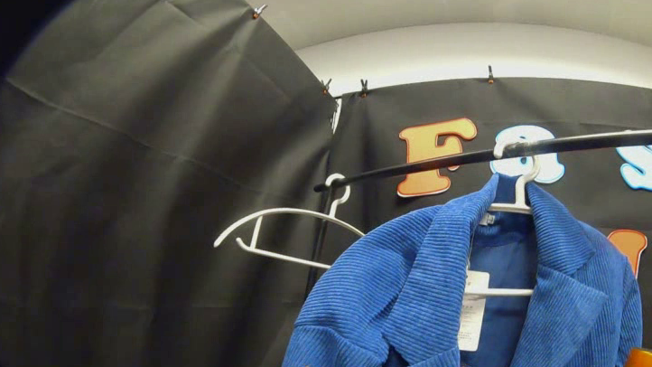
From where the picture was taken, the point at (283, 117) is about 959mm away.
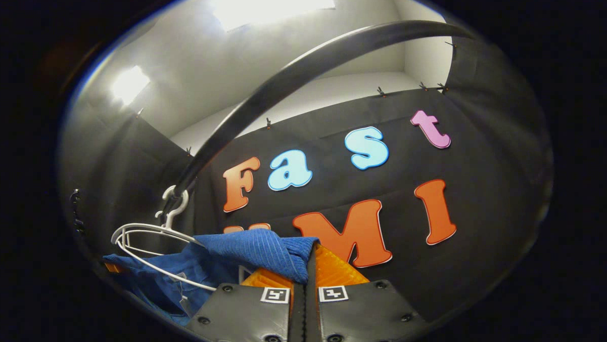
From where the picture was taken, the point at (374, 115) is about 773mm away.
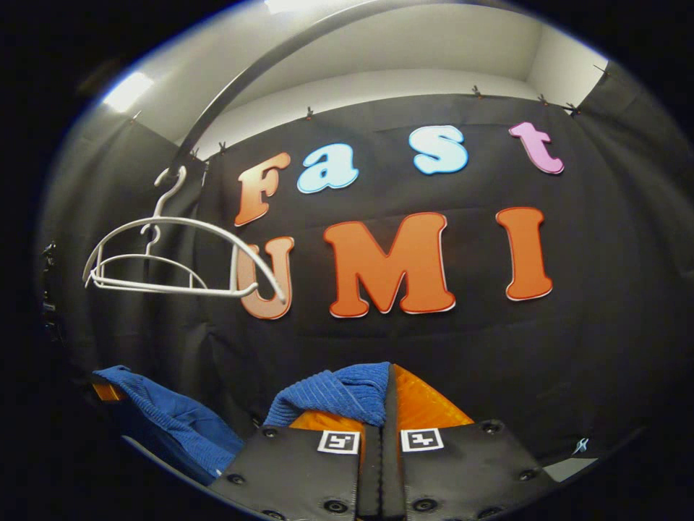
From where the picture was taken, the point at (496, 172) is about 558mm away.
